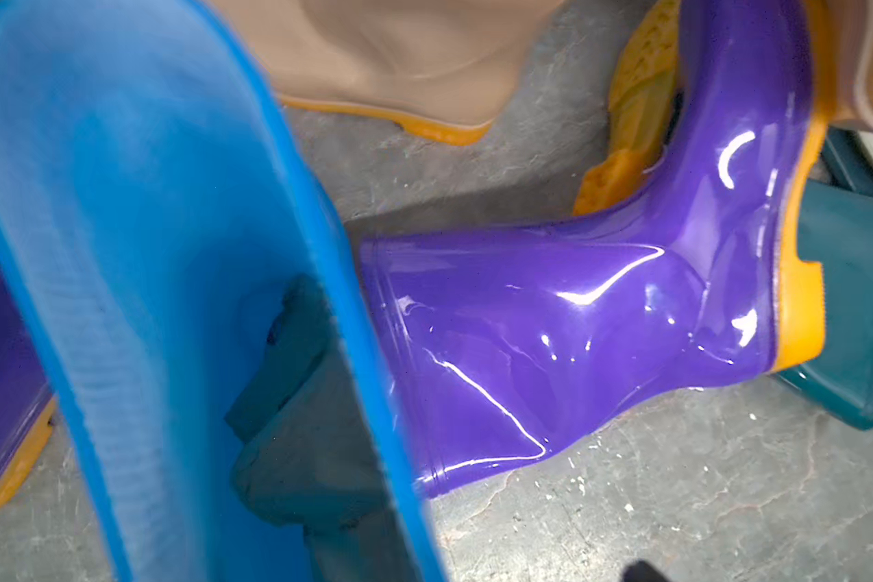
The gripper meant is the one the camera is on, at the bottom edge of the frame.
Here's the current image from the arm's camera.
Please report the distance between the fingertips and the tan boot at (390, 20). [cm] About 25.8 centimetres.
Quick one: lateral offset from the jaws to the purple boot at (536, 325)? [cm] Right 7.3 centimetres.
At what distance from the camera does the purple boot at (536, 325) appear? [cm] About 28.6 centimetres.
